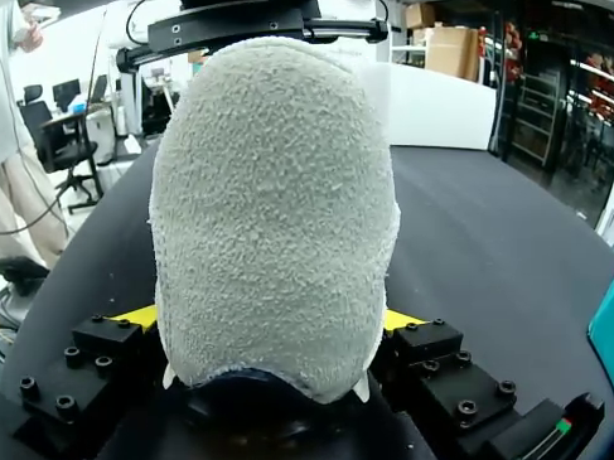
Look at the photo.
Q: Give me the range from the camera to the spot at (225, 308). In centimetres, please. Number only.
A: 5.8
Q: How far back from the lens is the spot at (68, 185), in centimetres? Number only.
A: 156.1
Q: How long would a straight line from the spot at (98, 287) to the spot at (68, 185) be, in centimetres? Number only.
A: 236.9
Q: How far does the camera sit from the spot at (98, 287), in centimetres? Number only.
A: 13.5
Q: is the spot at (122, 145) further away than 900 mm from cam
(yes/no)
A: Yes
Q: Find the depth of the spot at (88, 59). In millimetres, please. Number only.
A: 2538
